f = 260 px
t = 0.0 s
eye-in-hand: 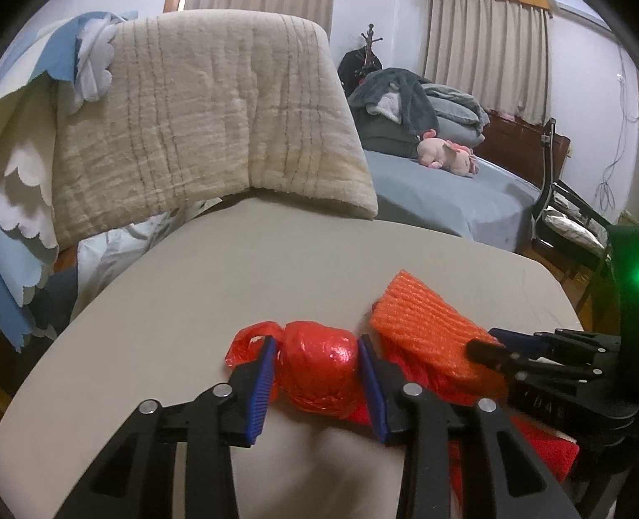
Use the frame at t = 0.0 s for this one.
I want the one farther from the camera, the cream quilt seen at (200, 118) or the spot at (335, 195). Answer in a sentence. Of the two, the cream quilt seen at (200, 118) and the spot at (335, 195), the farther is the spot at (335, 195).
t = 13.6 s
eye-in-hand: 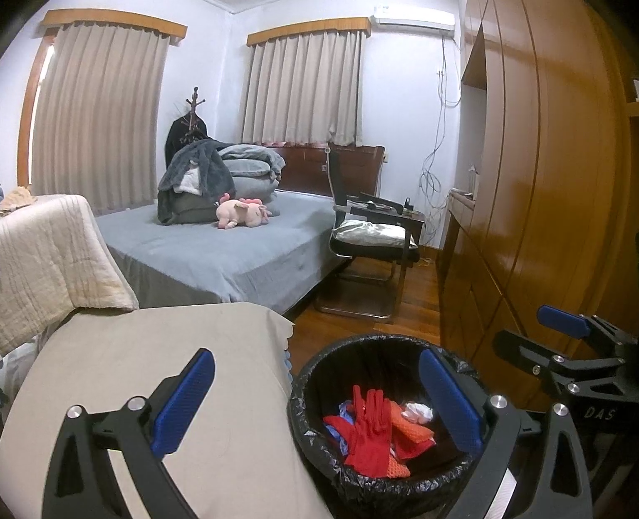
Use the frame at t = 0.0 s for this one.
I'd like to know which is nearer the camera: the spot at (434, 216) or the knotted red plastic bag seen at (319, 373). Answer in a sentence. Out of the spot at (434, 216) and the knotted red plastic bag seen at (319, 373), closest to the camera is the knotted red plastic bag seen at (319, 373).
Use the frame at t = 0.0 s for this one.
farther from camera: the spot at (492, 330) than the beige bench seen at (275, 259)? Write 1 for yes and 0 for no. 0
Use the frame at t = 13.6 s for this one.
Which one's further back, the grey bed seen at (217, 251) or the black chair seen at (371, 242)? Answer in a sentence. Between the grey bed seen at (217, 251) and the black chair seen at (371, 242), the one lying at greater depth is the black chair.
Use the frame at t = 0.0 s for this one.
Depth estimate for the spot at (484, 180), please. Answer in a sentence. The camera sees the spot at (484, 180) at a depth of 42.3 in.
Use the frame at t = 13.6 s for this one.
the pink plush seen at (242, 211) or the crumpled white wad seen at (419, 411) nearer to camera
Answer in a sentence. From the camera's viewpoint, the closer of the pink plush seen at (242, 211) and the crumpled white wad seen at (419, 411) is the crumpled white wad.
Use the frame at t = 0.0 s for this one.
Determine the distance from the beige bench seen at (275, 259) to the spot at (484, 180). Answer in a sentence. distance from the beige bench seen at (275, 259) to the spot at (484, 180) is roughly 50.8 in
